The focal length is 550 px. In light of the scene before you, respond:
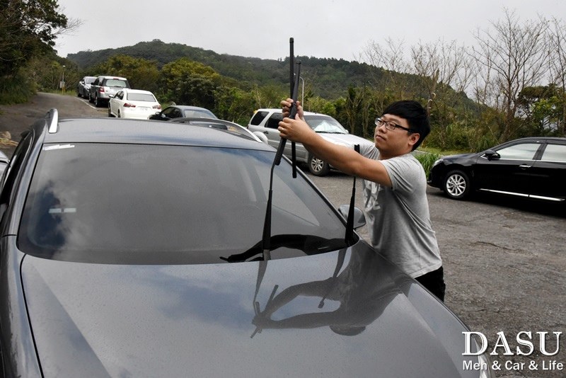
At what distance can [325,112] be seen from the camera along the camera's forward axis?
82.8ft

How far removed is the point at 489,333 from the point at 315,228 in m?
2.25

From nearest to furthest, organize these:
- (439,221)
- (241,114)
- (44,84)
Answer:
1. (439,221)
2. (241,114)
3. (44,84)

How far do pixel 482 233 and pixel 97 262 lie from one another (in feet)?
23.8

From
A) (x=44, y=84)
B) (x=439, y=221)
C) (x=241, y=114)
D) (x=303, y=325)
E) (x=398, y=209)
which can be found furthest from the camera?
(x=44, y=84)

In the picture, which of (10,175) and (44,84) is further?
(44,84)

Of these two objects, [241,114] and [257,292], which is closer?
[257,292]

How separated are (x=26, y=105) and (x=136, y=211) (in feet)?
90.1

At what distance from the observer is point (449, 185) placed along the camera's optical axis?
11648mm

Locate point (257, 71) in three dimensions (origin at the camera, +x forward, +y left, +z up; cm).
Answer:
(5656, 260, 1220)

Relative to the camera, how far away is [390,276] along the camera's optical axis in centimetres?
253

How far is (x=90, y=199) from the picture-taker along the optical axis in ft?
8.63

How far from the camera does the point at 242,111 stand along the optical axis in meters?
29.6

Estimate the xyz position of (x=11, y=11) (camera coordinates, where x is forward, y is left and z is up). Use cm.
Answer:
(1695, 842, 550)

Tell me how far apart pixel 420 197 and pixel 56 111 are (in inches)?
95.4

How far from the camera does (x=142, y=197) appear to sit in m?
2.70

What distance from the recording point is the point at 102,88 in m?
31.1

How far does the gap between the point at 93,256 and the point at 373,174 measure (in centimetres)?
129

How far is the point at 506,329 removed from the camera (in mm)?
4484

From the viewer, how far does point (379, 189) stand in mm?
2807

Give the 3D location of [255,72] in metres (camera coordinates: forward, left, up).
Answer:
(55.94, 2.86, 11.92)

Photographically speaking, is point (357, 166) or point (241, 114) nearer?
point (357, 166)

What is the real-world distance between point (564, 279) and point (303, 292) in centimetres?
503
